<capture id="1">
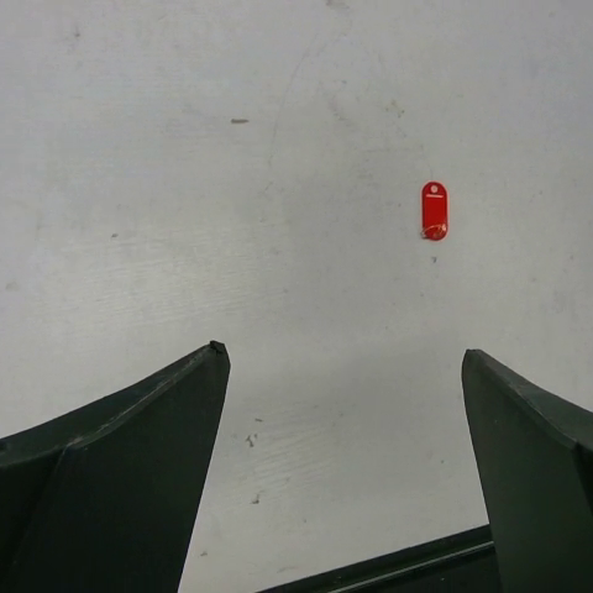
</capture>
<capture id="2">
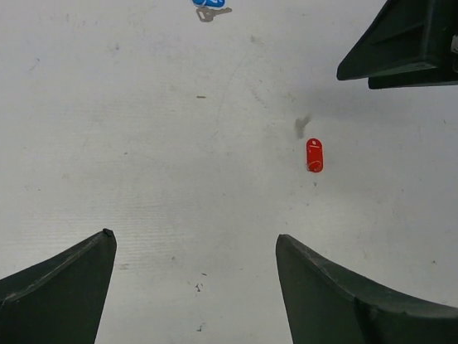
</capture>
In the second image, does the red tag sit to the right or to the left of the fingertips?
right
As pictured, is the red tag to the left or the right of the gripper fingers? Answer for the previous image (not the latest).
right
